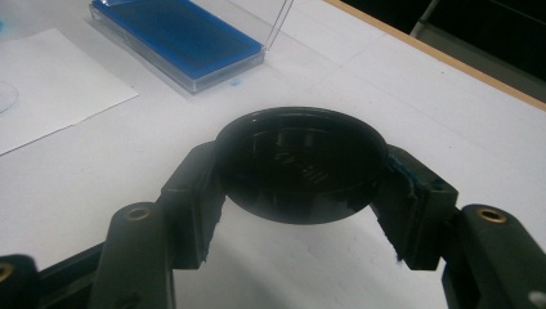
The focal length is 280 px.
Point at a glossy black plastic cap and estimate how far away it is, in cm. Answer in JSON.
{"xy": [301, 155], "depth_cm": 9.3}
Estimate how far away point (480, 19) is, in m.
1.284
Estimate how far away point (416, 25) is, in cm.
143.6
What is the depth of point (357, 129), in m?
0.094
